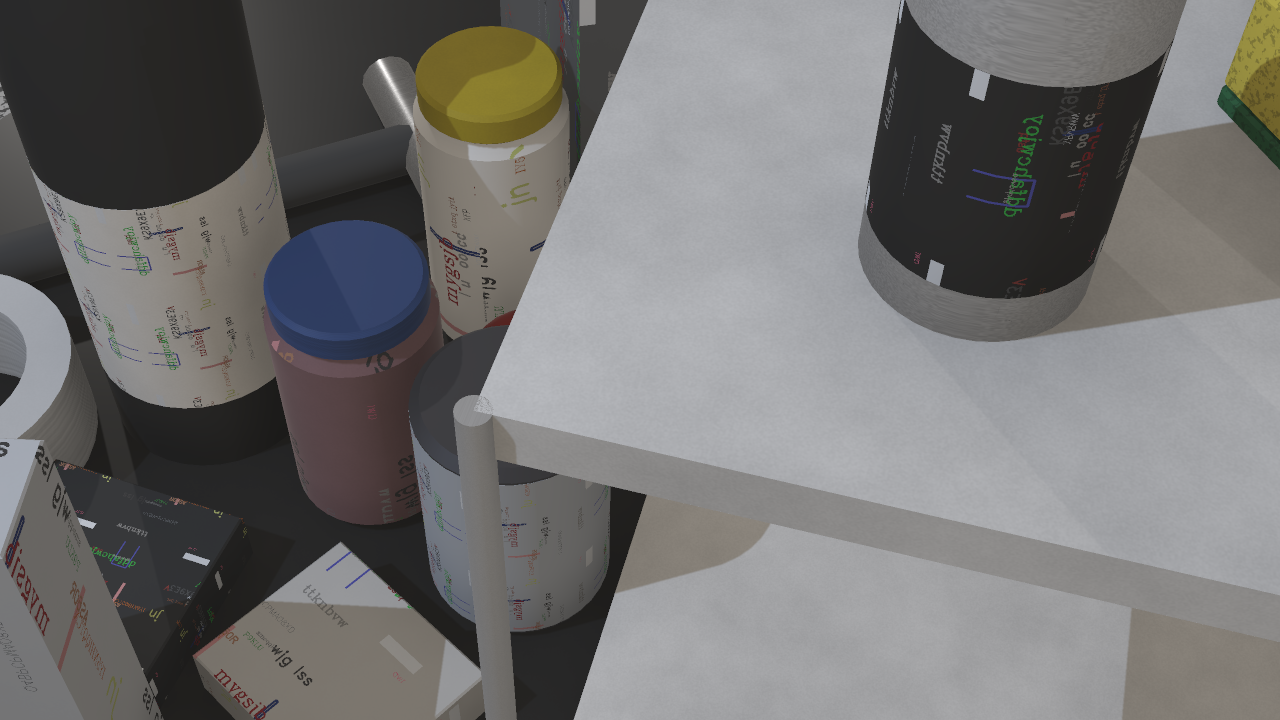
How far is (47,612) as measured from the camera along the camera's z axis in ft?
1.634

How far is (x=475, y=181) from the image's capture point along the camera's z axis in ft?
2.163

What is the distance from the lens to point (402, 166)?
80.7cm

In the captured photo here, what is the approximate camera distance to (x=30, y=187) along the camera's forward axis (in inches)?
31.98

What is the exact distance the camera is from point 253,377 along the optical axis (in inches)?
26.62

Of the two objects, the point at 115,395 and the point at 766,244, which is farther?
the point at 115,395

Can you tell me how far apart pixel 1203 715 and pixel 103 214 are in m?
0.450

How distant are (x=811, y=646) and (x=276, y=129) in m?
0.400

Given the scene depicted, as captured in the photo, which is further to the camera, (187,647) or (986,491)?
(187,647)

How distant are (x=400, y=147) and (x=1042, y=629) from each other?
382 mm

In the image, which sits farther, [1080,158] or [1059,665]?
[1059,665]

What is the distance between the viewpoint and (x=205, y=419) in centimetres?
68.2

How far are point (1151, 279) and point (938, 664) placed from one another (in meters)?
0.278

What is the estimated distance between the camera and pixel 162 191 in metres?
0.584

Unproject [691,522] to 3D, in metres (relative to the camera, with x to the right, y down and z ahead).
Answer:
(0.021, 0.067, 0.673)

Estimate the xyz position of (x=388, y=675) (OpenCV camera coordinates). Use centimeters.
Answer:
(-9.4, 11.8, 61.4)

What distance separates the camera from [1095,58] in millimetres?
314
